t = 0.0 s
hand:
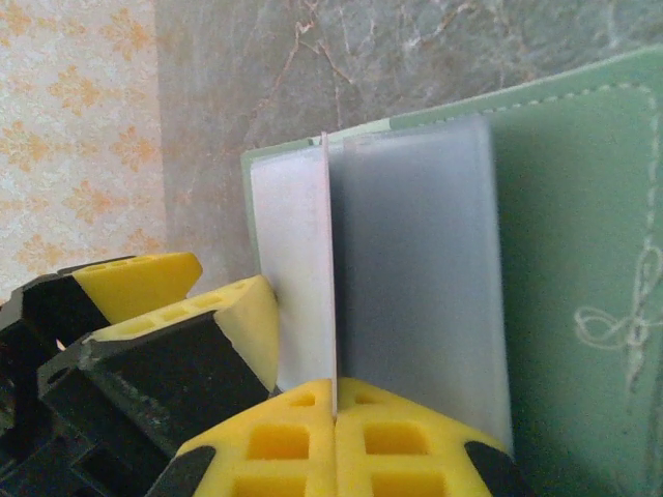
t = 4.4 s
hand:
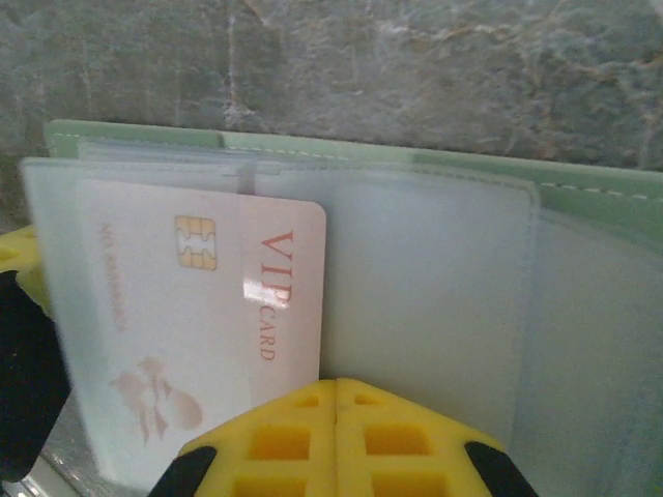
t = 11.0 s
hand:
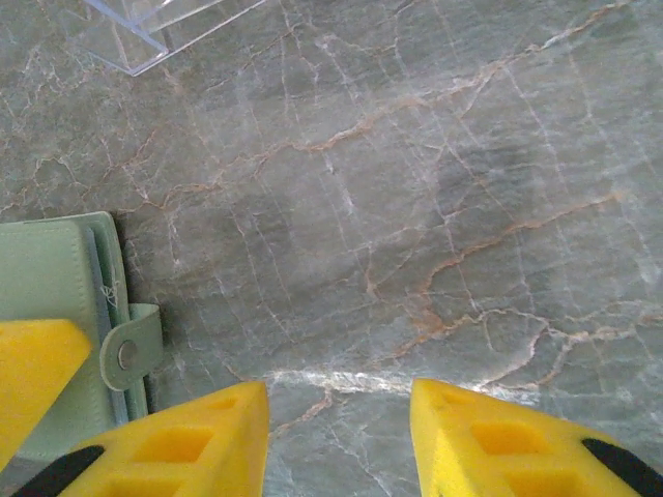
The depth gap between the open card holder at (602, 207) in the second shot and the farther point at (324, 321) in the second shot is 2.6 cm.
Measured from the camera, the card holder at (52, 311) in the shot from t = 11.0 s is 16.7 cm away.
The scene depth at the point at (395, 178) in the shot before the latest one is 7.5 cm.
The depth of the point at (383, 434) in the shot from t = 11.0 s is 14.9 cm.
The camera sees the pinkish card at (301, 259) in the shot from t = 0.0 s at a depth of 13.2 cm.
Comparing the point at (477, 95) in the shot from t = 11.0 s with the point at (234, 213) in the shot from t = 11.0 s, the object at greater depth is the point at (234, 213) in the shot from t = 11.0 s.
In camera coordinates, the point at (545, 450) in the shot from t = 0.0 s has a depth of 7.0 cm.
